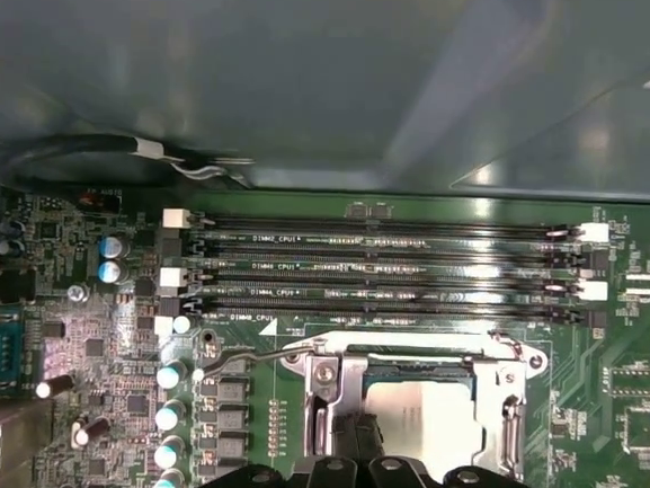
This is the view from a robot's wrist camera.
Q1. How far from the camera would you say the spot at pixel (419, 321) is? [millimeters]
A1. 171 millimeters

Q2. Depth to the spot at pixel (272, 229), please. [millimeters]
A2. 172 millimeters

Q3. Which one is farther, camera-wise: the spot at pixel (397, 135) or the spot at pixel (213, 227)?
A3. the spot at pixel (213, 227)

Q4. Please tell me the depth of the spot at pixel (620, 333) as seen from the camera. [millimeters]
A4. 175 millimeters

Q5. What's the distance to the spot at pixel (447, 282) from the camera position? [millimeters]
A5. 172 millimeters

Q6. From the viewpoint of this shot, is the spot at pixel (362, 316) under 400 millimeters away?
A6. yes

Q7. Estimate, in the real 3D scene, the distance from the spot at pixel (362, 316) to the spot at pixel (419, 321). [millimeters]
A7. 22 millimeters

